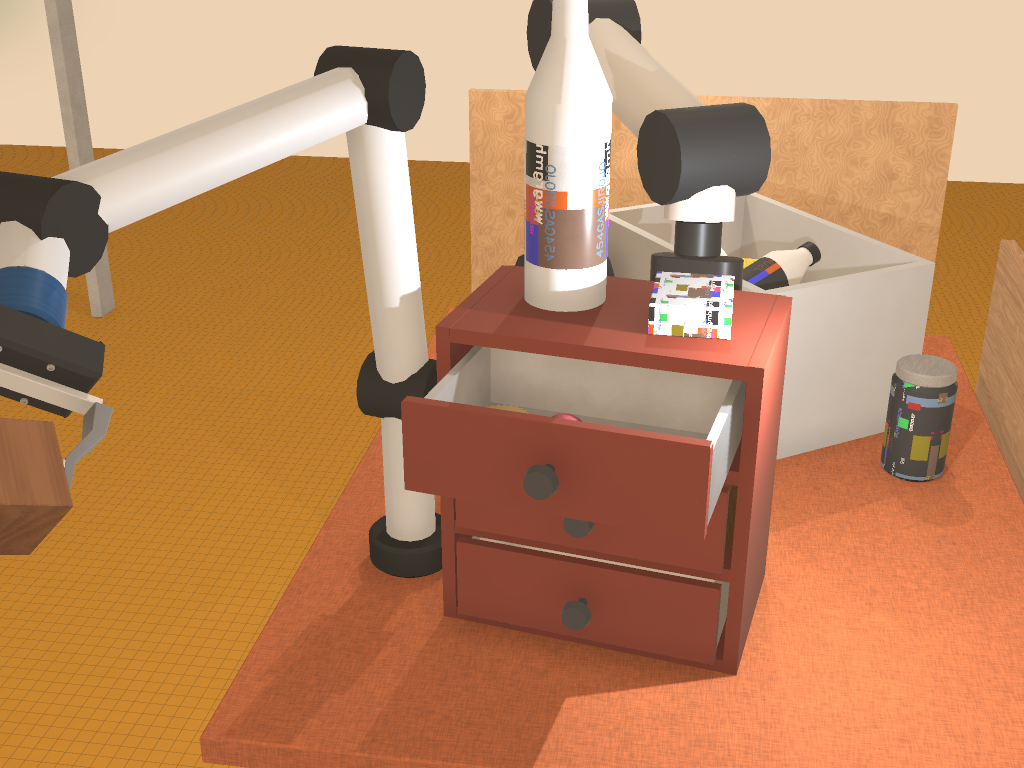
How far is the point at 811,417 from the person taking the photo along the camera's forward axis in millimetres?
1492

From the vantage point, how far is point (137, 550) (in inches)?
112.35

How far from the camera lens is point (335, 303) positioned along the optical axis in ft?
14.301

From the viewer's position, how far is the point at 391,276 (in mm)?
1118

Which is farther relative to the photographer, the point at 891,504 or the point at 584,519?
the point at 891,504

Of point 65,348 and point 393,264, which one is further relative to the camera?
point 393,264

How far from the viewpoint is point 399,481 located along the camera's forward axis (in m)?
1.227

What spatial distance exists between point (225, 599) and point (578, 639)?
1.684 meters

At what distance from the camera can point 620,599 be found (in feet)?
3.621

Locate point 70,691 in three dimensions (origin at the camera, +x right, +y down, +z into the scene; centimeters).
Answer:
(-86.3, 60.1, 238.4)

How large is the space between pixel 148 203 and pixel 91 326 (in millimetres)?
3456

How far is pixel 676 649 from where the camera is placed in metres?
1.105

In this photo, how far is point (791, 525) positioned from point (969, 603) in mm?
209

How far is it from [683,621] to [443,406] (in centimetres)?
31.5

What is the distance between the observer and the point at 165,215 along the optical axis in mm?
5370

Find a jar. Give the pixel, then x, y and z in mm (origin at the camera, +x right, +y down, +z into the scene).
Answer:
(919,417), at (468, 38, 1401)

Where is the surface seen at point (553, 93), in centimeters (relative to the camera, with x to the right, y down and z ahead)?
(3.5, -24.5, 102.9)
